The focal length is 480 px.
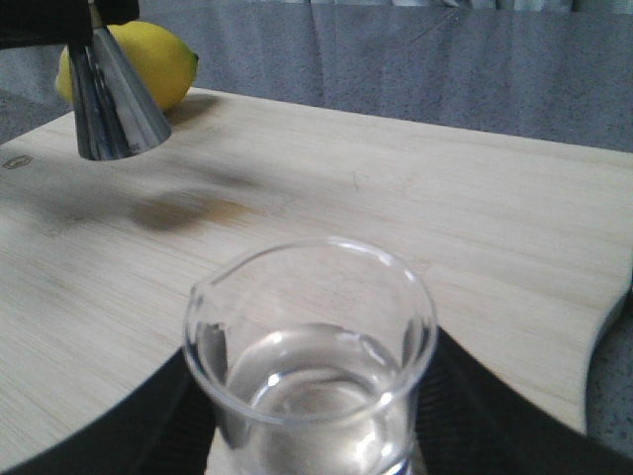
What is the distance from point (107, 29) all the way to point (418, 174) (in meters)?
0.154

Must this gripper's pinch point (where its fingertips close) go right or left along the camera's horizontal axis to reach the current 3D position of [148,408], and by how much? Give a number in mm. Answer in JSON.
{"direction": "left", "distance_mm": 28}

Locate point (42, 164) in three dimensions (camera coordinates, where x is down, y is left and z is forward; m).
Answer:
(-0.038, 0.169, 0.297)

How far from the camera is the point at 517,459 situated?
0.207 ft

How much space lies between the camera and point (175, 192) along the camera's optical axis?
25.7 cm

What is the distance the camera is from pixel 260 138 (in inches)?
11.79

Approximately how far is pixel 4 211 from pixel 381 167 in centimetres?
20.0

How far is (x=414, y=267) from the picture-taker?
0.622 feet

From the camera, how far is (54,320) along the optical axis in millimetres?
186

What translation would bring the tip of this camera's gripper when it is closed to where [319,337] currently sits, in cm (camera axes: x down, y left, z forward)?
(-0.3, 0.1, 0.7)

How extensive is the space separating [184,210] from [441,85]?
0.787 ft

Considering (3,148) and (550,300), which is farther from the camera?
(3,148)

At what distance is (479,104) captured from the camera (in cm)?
34.8

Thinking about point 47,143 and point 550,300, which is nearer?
point 550,300

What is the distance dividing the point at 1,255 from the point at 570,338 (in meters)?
0.237

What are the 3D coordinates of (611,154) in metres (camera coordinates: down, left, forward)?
(-0.036, -0.144, 0.241)

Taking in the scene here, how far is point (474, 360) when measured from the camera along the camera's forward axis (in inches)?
3.68

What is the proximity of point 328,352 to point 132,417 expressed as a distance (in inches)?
2.32

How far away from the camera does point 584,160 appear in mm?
239

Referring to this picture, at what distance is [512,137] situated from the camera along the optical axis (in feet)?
0.876

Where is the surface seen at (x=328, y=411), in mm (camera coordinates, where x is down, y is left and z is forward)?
(46, -2, 121)

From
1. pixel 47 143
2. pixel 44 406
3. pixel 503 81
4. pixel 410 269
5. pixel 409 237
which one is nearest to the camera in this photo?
pixel 44 406

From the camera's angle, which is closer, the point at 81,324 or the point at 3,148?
the point at 81,324

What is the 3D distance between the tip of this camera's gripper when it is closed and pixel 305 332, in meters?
0.009

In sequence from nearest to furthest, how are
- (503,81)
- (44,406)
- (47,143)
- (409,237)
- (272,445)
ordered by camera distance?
(272,445), (44,406), (409,237), (47,143), (503,81)

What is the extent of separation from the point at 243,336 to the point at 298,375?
0.020m

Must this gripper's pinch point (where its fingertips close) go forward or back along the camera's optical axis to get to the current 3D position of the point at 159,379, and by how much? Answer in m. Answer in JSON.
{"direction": "back", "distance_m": 0.030}
